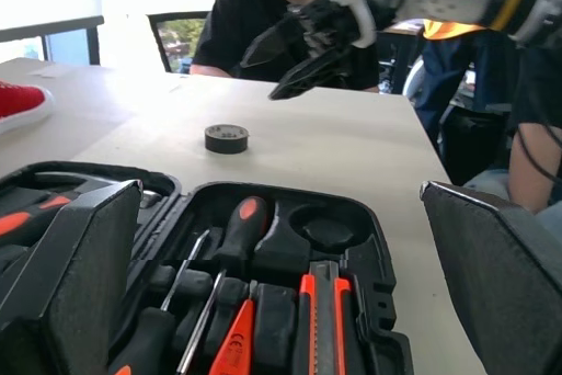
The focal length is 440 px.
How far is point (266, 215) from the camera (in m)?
0.324
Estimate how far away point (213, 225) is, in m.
0.317
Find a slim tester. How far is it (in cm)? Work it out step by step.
Position in the image: (228, 368)
Edge pixels: (217, 354), (251, 363)
Apparent size = sqrt((251 - 217)^2 + (363 - 354)^2) = 35 px
True size: about 1.6 cm
Distance = focal length * true size / apparent size = 440 * 1.6 / 35 = 20.1 cm
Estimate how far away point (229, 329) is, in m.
0.217
